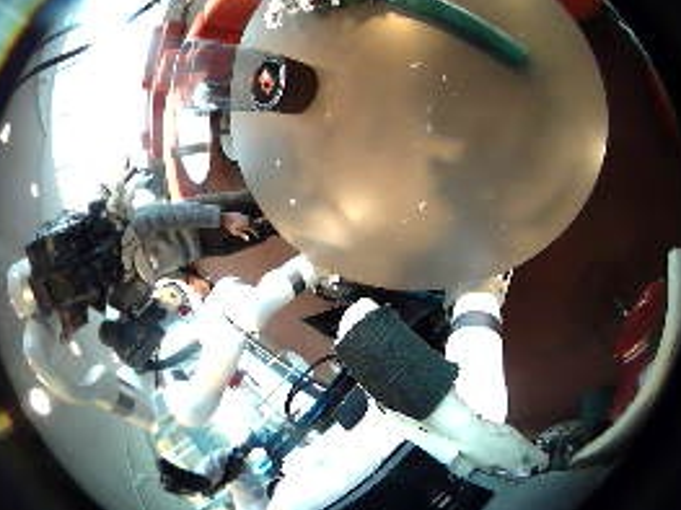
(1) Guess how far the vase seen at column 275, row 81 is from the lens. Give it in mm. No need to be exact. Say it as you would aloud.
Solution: Two hundred forty-five millimetres
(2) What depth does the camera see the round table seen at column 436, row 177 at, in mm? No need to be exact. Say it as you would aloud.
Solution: Two hundred eighty-two millimetres
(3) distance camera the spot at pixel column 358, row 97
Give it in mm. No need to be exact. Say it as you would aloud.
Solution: Two hundred eighty-two millimetres
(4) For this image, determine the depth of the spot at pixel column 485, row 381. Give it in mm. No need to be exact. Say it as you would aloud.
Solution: One hundred eighty-three millimetres
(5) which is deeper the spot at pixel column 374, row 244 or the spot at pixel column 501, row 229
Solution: The spot at pixel column 374, row 244
